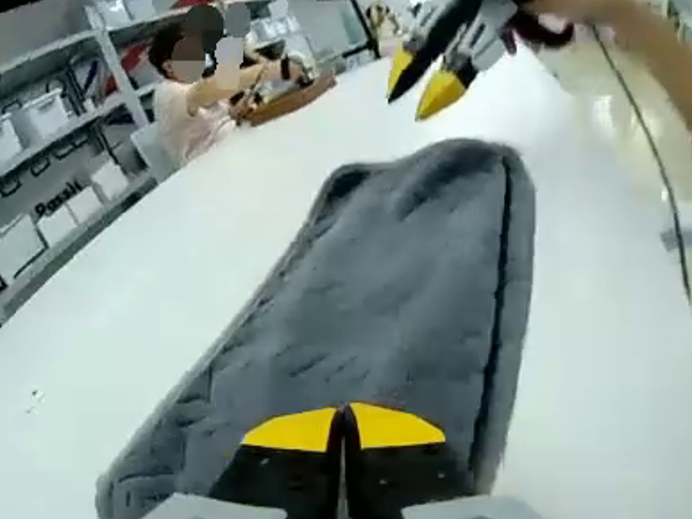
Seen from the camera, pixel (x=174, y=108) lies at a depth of 137.0 cm.
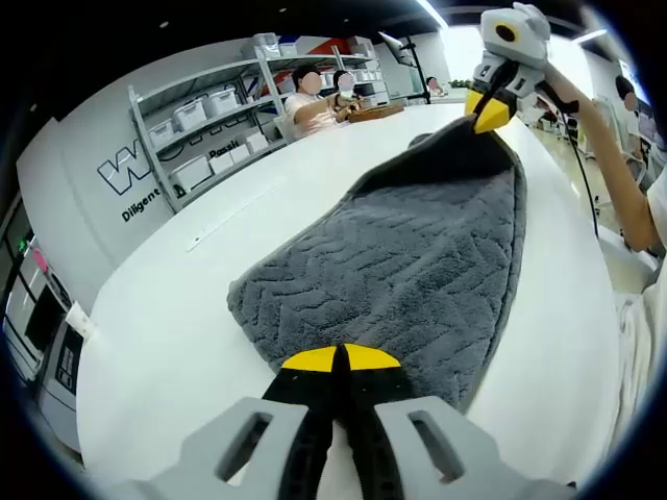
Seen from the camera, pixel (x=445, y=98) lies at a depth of 238.1 cm.
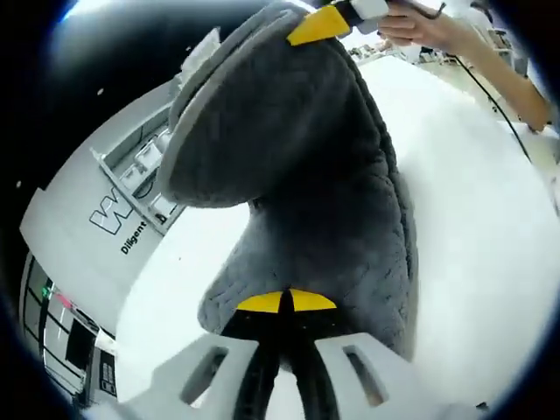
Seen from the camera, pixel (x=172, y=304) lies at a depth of 25.4 cm.
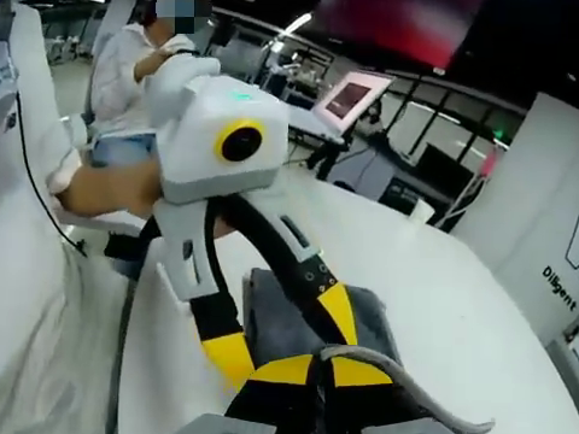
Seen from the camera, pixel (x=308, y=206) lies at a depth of 55.2 cm.
